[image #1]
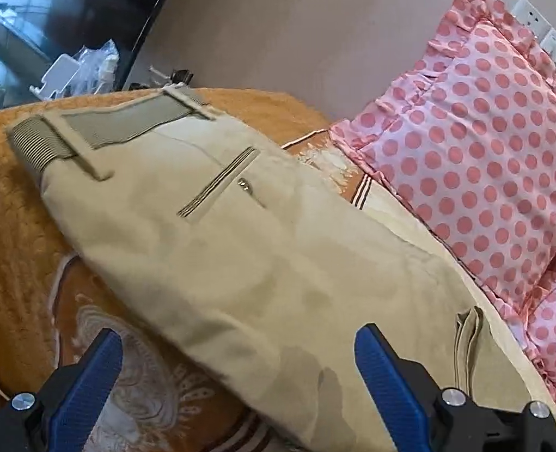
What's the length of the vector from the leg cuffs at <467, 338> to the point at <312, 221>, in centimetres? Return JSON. {"result_cm": 20.4}
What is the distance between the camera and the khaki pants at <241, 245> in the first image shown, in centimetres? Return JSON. {"result_cm": 15.2}
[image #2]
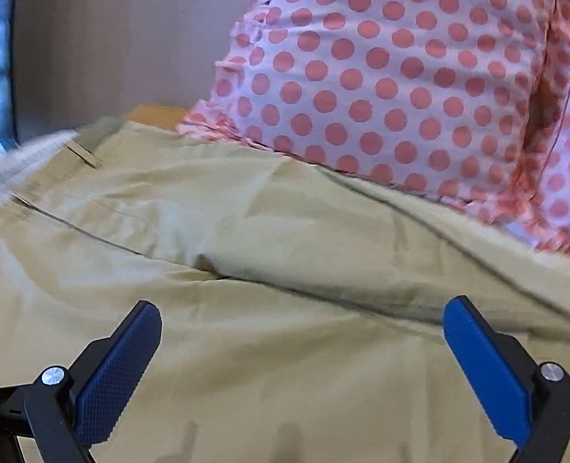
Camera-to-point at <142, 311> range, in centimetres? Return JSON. {"result_cm": 10.3}
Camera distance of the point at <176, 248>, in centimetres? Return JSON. {"result_cm": 24.6}
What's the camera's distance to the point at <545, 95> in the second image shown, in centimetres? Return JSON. {"result_cm": 40.2}
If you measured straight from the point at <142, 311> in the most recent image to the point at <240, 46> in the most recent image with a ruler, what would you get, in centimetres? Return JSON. {"result_cm": 47.1}
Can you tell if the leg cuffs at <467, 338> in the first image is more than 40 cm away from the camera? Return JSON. {"result": false}
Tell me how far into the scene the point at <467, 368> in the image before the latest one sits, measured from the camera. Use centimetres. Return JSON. {"result_cm": 24.9}
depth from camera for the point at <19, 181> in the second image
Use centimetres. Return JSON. {"result_cm": 26.0}
